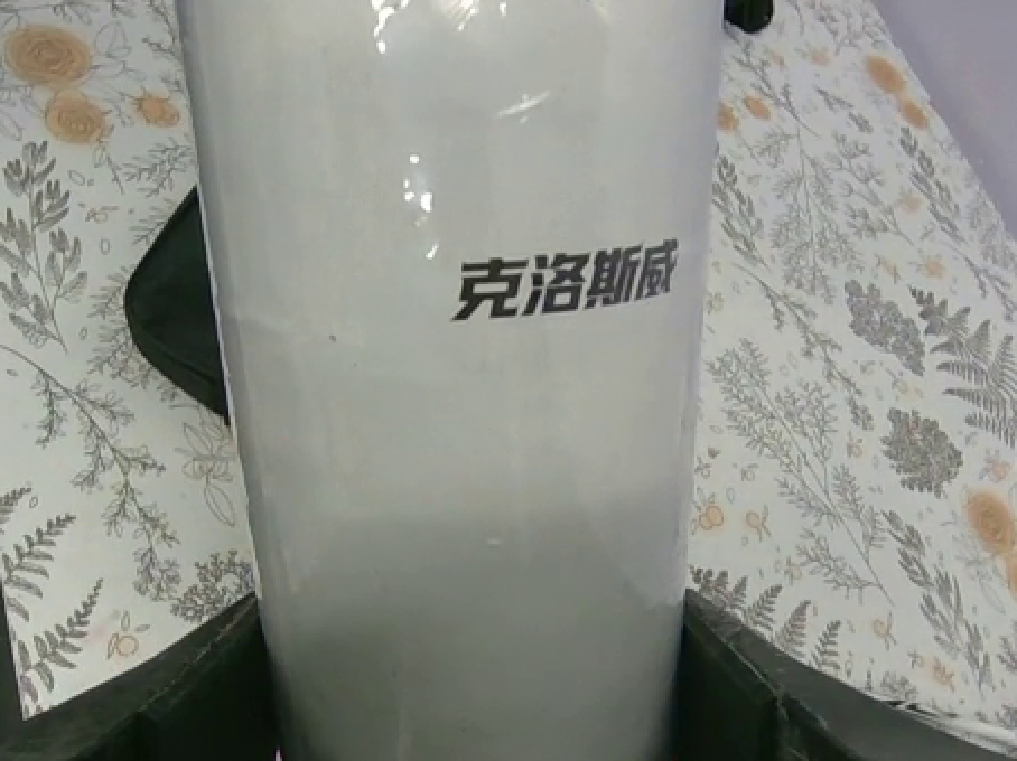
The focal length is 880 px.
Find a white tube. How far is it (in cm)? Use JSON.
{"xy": [458, 144], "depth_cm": 7.9}
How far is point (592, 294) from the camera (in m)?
0.087
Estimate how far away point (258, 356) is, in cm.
9.4
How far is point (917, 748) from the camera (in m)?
0.081
